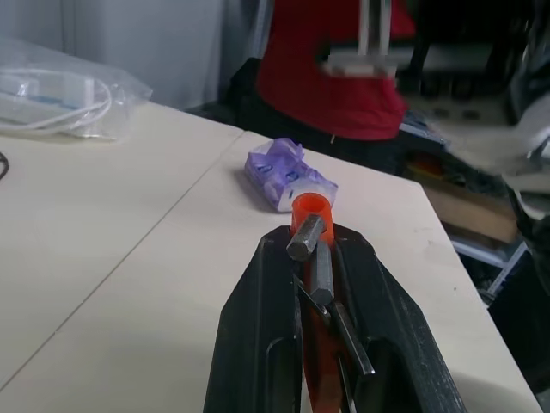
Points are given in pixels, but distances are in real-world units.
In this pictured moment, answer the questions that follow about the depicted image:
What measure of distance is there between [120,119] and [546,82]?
515 mm

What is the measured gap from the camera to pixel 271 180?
450mm

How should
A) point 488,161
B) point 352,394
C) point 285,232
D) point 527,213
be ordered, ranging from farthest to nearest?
point 527,213
point 488,161
point 285,232
point 352,394

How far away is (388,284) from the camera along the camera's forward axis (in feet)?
0.23

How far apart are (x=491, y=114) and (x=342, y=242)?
3.26 inches

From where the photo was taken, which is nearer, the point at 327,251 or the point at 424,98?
the point at 327,251

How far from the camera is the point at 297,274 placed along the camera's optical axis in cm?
7.2

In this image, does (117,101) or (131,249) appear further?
(117,101)

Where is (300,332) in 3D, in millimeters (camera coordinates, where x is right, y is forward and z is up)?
(5, 60, -22)

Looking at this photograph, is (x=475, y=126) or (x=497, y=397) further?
(x=497, y=397)

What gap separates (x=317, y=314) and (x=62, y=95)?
21.88 inches

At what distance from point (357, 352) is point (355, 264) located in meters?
0.02

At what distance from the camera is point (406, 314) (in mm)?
64

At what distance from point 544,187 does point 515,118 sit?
11.5 centimetres

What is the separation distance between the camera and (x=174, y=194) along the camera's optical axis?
1.397 ft

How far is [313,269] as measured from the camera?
7.0 centimetres

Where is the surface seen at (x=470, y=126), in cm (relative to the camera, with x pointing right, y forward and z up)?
(7.6, 13.1, 3.3)

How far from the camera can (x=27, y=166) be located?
393 mm

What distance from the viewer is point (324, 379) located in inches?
2.60

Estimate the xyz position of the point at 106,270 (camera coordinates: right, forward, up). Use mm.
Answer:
(-144, 292, -52)

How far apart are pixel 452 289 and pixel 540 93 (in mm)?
348

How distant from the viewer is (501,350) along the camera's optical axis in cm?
33.9

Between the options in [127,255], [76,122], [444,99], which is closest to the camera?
[444,99]
